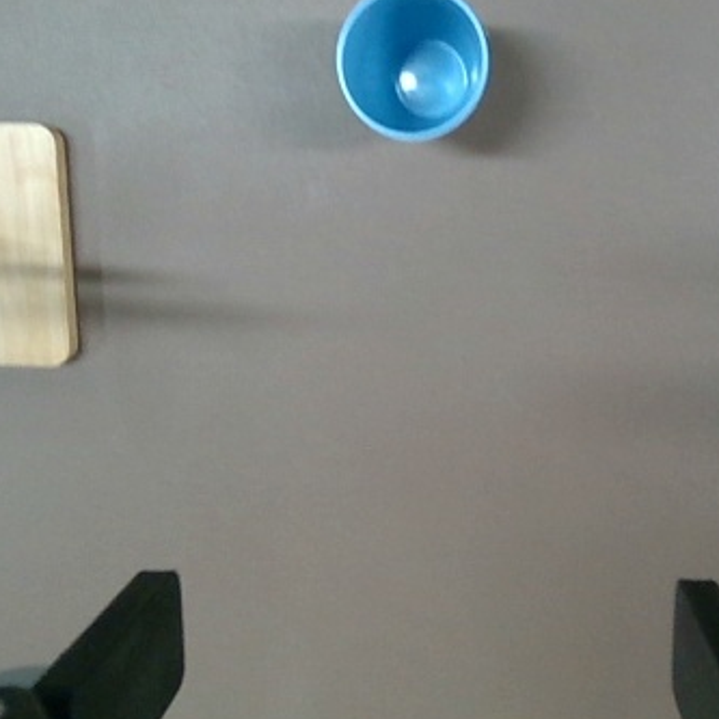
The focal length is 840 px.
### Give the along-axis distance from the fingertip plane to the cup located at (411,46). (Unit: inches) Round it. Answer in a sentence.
In the gripper's forward direction, the gap from the tips to the cup located at (411,46) measures 15 in.

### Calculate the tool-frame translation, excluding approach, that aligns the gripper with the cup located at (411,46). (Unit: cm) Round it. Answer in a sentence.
The sideways and vertical offset from the gripper's axis to the cup located at (411,46) is 3 cm to the left and 19 cm up.

